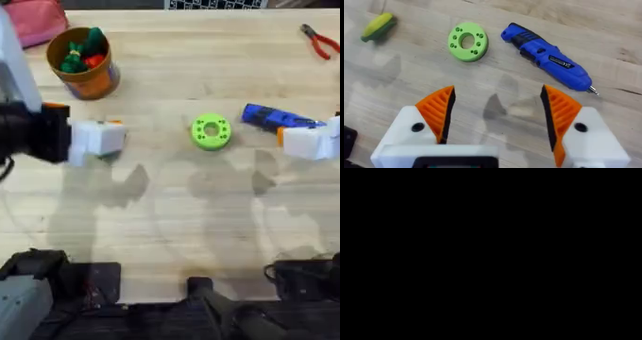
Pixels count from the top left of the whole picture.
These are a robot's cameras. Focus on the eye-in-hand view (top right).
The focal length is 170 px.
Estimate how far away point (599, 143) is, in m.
0.098
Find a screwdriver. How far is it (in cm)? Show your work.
Position in the image: (547, 56)
Endpoints: (506, 28), (596, 91)
Apparent span = √((596 − 506)² + (91 − 28)²) = 110 px
Actual span ≈ 22.8 cm
Distance = focal length × actual span / apparent span = 170 × 22.8 / 110 = 35.2 cm
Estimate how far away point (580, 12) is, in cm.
37.3
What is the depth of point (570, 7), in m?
0.377
